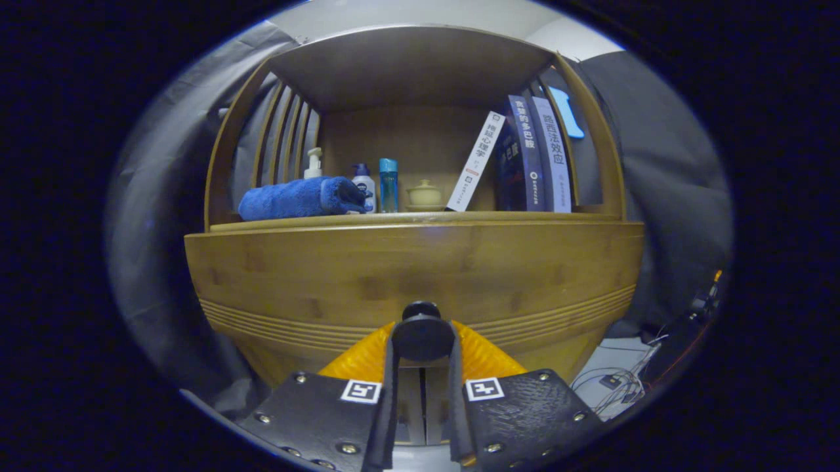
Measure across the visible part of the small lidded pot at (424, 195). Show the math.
Actual size ≈ 6.6 cm
Edges: (409, 196), (442, 194)
Apparent size = √((442 - 409)² + (196 - 194)²) = 33 px
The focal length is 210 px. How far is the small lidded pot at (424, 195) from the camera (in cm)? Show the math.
Distance = focal length × actual size / apparent size = 210 × 6.6 / 33 = 42.0 cm
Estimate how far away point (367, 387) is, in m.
0.07
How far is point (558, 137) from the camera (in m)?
0.27
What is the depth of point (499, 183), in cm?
44.1
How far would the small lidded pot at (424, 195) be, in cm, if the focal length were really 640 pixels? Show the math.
Distance = focal length × actual size / apparent size = 640 × 6.6 / 33 = 128.0 cm
